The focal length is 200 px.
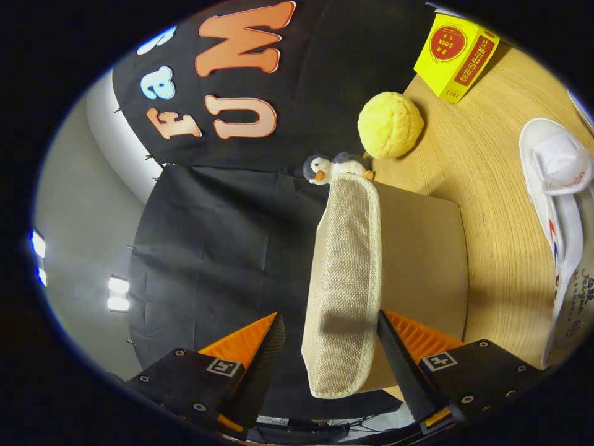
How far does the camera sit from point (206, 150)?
1.036 meters

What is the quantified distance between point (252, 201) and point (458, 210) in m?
1.065

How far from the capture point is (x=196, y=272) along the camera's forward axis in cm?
99.4

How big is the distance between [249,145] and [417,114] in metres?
0.839

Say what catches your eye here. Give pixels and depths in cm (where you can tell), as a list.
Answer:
- light wooden table (481, 155): 16.6 cm
- yellow fluffy ball (389, 124): 29.8 cm
- tan woven cloth storage box (426, 247): 17.6 cm
- white shoe (571, 235)
- small toy penguin (329, 166): 58.3 cm

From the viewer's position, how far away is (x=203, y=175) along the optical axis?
1.227 m

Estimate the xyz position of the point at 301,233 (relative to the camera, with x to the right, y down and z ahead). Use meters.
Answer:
(0.024, 0.062, 1.080)

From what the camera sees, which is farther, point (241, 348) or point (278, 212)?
point (278, 212)

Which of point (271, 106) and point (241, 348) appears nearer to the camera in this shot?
point (241, 348)

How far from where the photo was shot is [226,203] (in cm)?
114.8

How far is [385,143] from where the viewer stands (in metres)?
0.333

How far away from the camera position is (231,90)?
1.834 ft

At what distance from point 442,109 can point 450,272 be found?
32.3 cm

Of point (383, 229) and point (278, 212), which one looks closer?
point (383, 229)

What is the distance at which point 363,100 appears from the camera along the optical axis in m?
0.534

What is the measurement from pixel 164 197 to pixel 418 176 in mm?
1441

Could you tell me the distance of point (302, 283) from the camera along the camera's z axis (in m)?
0.973

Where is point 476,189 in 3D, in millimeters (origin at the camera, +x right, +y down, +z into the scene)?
(225, -54, 181)
